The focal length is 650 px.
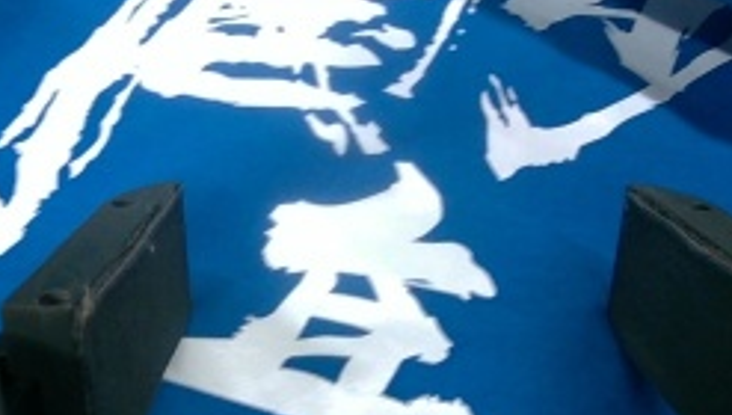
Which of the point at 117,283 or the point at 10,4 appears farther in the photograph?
the point at 10,4

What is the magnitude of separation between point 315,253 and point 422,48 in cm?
4.8

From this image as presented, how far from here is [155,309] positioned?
0.08 meters

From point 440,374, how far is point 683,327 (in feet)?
0.12

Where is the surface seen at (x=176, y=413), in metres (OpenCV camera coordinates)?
(-0.027, 0.029, 0.092)

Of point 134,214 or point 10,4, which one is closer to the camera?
point 134,214

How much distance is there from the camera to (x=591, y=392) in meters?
0.10

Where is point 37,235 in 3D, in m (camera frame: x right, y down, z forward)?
(-0.053, 0.004, 0.101)

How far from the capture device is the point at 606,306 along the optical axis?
0.11 metres

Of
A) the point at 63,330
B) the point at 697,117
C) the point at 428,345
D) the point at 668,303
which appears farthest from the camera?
the point at 697,117

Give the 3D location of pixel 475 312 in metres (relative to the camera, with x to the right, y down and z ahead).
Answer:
(0.018, 0.017, 0.107)

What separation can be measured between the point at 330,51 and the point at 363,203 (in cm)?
3.4

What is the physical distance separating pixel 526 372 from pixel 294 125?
59 mm

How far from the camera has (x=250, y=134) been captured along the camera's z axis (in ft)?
0.39

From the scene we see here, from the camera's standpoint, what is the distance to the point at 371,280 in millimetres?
108

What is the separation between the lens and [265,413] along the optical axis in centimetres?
9.8

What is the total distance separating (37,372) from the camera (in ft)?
0.20

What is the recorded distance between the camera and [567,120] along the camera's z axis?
0.12 m

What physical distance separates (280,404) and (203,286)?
0.85 inches

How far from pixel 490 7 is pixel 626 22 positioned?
0.03 metres

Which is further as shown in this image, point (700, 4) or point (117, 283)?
point (700, 4)

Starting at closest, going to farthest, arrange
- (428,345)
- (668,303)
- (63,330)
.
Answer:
(63,330)
(668,303)
(428,345)

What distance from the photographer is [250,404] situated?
0.10m
